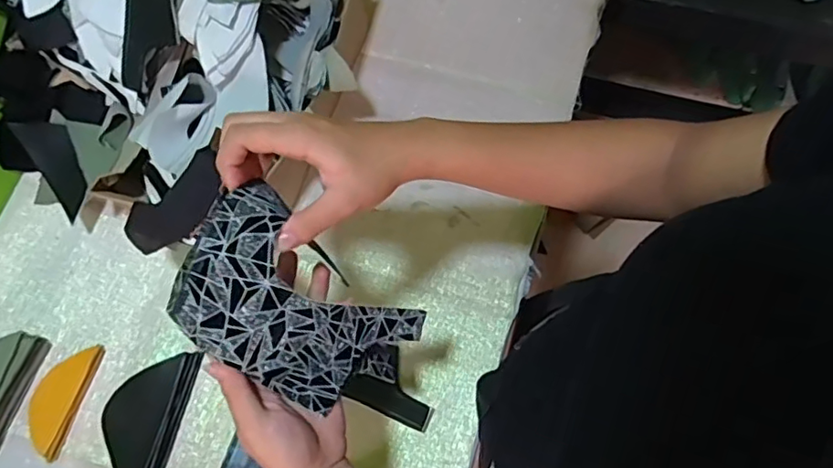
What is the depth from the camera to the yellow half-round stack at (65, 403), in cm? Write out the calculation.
Opposite edges: (100, 344), (47, 461)
Physical span parallel to the image plane ≈ 13.1 cm
Span in pixels = sqrt((100 - 47)^2 + (461 - 344)^2) = 128 px
Focal length ≈ 580 px
Distance from the camera = focal length * physical span / span in pixels = 580 * 13.1 / 128 = 59.4 cm
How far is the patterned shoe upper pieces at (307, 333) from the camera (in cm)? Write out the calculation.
Opposite edges: (200, 224), (382, 373)
Physical span parallel to the image plane ≈ 15.8 cm
Span in pixels = sqrt((382 - 200)^2 + (373 - 224)^2) = 235 px
Distance from the camera = focal length * physical span / span in pixels = 580 * 15.8 / 235 = 39.0 cm
